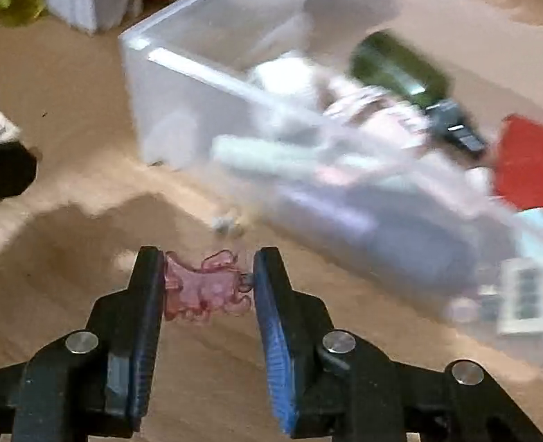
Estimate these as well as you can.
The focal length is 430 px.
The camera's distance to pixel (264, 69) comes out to 20.3 cm.
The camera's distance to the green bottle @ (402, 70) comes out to 22.0 cm.
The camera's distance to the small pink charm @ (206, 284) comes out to 12.4 cm.
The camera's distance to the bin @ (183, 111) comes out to 17.3 cm.
